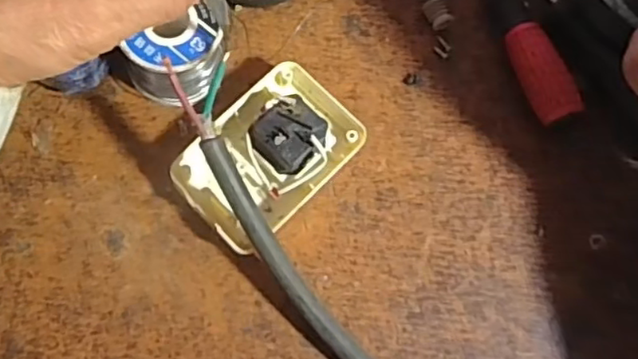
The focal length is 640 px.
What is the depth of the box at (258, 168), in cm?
31.8
